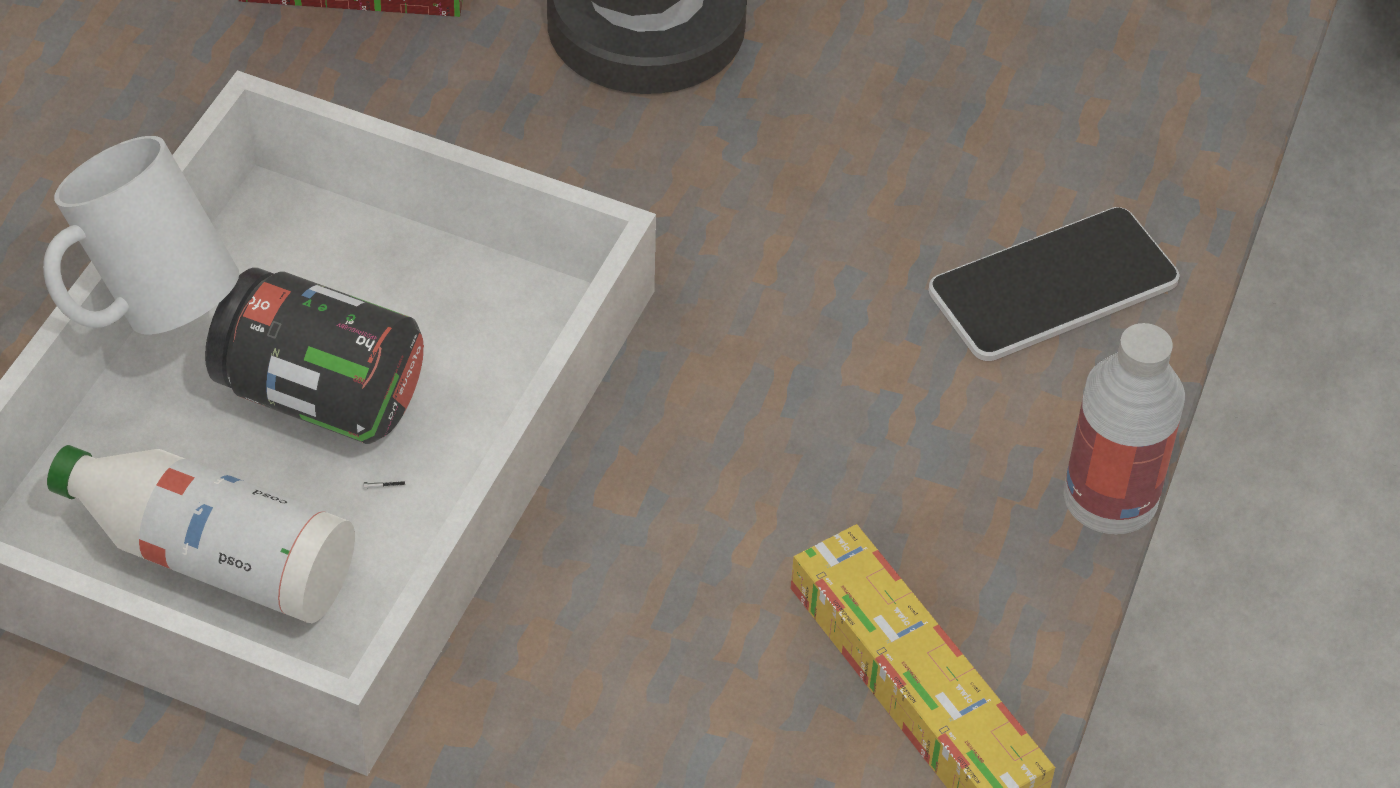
Operator: Which is closest to the camera between the phone at (1053, 283) and point (1288, 468)?
Robot: The phone at (1053, 283)
Operator: Find the distance between point (1231, 322) and the camera. Report lengths in m. No need to be exact.
Robot: Around 2.7 meters
Operator: For the bottle at (212, 527) and point (1085, 742), which is farther from the camera?
Robot: Point (1085, 742)
Operator: how far is it the mug at (140, 240) to the phone at (1053, 283)
Report lengths in m. No need to be exact.
Robot: Around 0.6 meters
Operator: Length of the straight line joining point (1075, 728) and the bottle at (212, 527)? Report lengths in m. No need to be exact.
Robot: Around 0.5 meters
